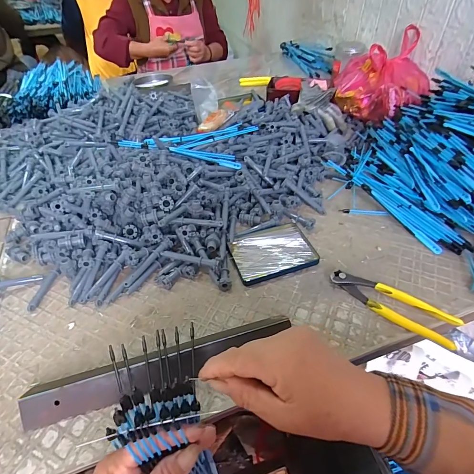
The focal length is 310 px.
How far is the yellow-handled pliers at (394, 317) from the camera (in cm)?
41.8
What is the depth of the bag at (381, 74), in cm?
78.2
